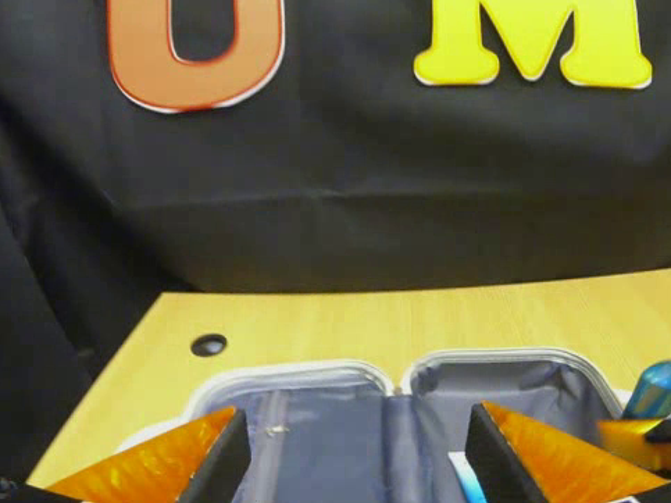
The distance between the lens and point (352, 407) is 391 millimetres.
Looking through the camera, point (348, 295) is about 653 millimetres away.
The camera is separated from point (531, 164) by 528 millimetres.
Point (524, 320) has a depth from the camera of 545 millimetres.
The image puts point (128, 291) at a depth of 718 millimetres.
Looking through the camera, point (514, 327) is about 537 millimetres away.
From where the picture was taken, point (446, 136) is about 528 millimetres away.
